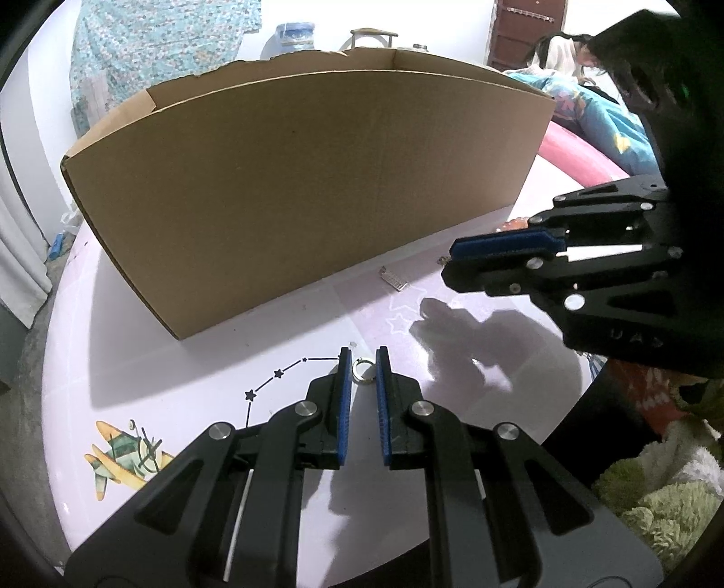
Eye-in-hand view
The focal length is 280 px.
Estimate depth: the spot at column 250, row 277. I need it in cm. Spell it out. Twelve centimetres
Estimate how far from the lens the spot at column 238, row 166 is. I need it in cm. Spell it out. Eight centimetres
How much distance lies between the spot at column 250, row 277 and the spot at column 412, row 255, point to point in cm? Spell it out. Ten centimetres
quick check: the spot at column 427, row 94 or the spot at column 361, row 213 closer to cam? The spot at column 427, row 94
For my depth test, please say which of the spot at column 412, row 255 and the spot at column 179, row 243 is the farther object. The spot at column 412, row 255
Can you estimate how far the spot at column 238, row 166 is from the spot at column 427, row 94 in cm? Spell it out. Eight centimetres
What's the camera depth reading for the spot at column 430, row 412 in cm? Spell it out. Seven centimetres
